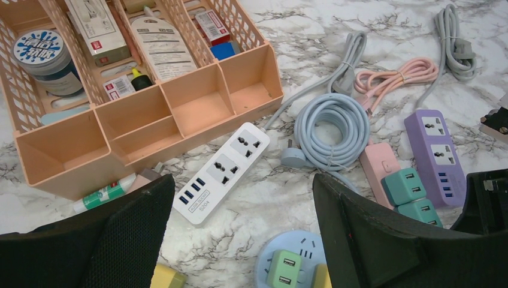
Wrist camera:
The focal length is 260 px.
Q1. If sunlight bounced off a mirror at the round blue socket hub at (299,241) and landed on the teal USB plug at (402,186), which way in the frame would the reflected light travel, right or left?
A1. right

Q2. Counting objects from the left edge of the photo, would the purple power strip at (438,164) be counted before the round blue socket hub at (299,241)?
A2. no

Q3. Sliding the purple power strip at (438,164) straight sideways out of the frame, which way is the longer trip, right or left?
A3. left

